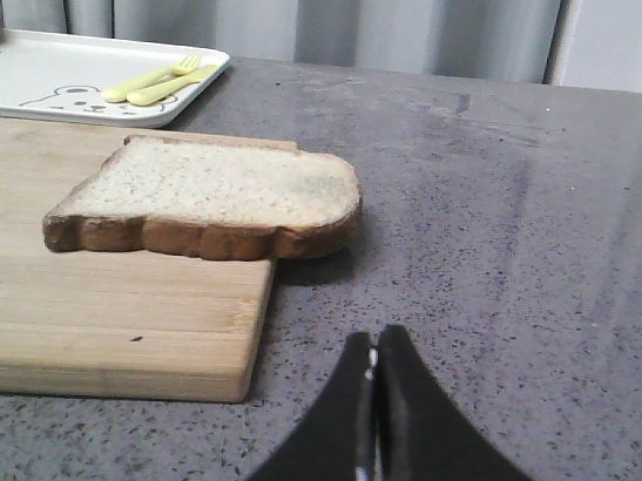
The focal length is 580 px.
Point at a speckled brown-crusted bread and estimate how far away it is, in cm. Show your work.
Position in the image: (170, 196)
Edge pixels: (72, 192), (360, 207)
Span in the image = √((360 − 72)² + (207 − 192)²) = 288 px
True span ≈ 13.8 cm
Depth = focal length × true span / span in the image = 580 × 13.8 / 288 = 27.8 cm
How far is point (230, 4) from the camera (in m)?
0.750
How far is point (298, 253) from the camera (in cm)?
27.3
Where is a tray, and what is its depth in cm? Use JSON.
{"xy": [53, 73], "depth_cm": 55.9}
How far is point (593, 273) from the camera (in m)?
0.321
